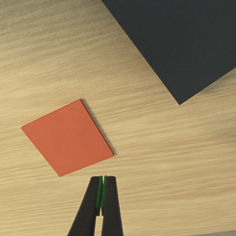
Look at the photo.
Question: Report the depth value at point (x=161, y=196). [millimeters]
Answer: 220

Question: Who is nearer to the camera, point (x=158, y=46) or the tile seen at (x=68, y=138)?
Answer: point (x=158, y=46)

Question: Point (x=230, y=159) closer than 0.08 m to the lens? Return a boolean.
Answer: False

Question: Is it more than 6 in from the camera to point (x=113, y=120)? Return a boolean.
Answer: True

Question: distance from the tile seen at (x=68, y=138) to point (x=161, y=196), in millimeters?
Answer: 125

